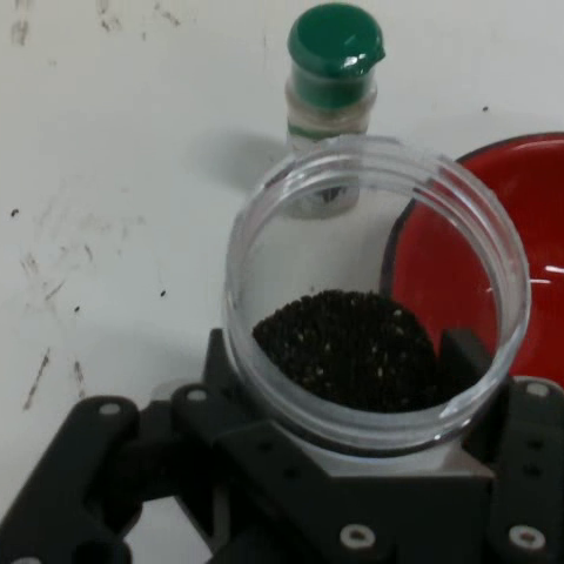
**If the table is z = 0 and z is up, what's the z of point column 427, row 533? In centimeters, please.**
19.6 cm

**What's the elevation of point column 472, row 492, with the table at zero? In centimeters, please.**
18.7 cm

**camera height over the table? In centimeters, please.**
30.5 cm

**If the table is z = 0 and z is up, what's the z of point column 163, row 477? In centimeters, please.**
16.6 cm

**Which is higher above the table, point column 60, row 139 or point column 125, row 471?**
point column 125, row 471

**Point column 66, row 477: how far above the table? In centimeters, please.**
19.0 cm

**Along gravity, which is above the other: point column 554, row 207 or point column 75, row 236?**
point column 554, row 207

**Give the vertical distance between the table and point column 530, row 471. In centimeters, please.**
18.7 cm

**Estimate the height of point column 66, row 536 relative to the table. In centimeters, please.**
20.1 cm

